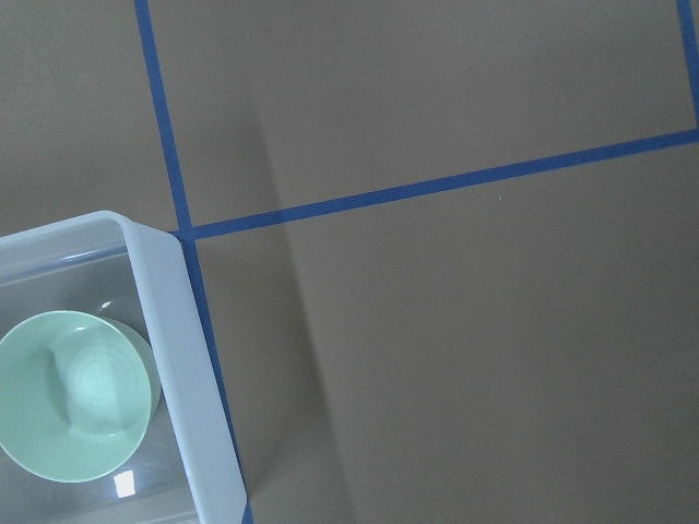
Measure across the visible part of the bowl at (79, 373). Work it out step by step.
Physical span ≈ 12.2 cm
Edge pixels: (80, 312), (80, 481)
Span in pixels = 481 - 312 = 169 px
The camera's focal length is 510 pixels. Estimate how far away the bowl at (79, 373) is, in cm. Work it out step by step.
Distance = focal length * physical span / span in pixels = 510 * 12.2 / 169 = 36.8 cm
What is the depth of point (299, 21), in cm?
38.2
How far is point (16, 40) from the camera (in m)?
0.388
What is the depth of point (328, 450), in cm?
39.2
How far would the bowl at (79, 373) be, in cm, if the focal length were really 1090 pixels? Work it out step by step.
Distance = focal length * physical span / span in pixels = 1090 * 12.2 / 169 = 78.7 cm
